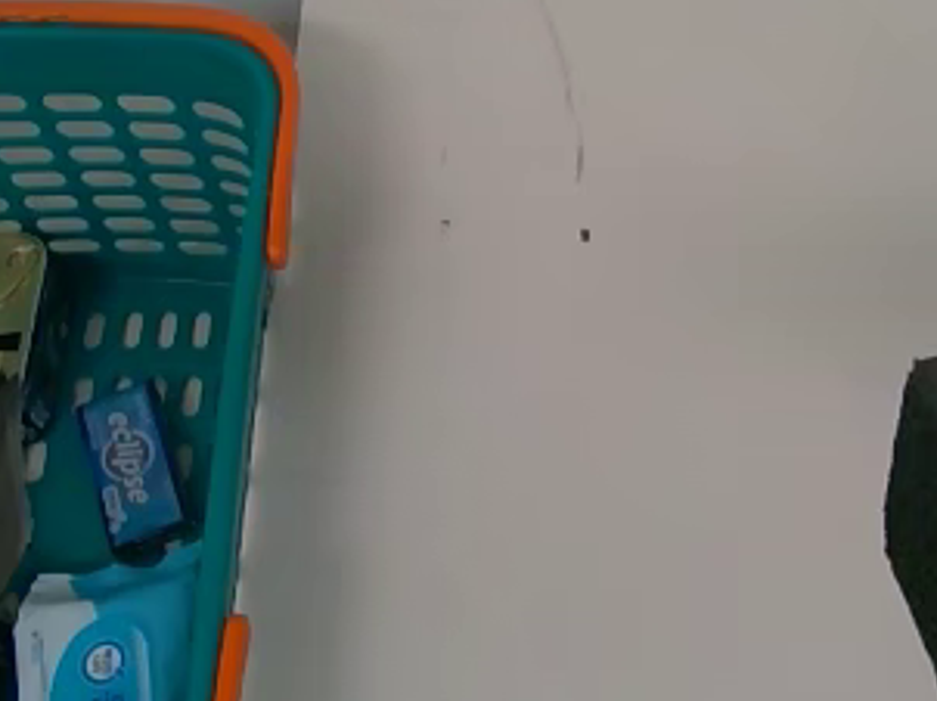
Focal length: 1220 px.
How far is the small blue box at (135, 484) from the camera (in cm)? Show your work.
Actual span: about 8.1 cm
Opposite edges: (113, 396), (153, 555)
Span in pixels = sqrt((153 - 113)^2 + (555 - 396)^2) = 164 px
Distance from the camera = focal length * actual span / span in pixels = 1220 * 8.1 / 164 = 60.3 cm
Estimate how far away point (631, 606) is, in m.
0.434
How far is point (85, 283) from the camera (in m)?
0.638
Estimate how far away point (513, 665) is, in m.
0.425
